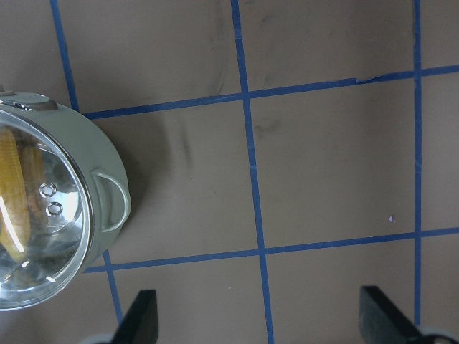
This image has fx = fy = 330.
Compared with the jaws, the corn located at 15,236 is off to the left.
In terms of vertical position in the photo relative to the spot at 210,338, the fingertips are further up.
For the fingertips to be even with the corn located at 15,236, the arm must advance 10.2 inches.
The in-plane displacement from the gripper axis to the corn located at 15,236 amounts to 11.4 inches to the left and 1.9 inches down.
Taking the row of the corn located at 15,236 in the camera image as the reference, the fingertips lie below it.
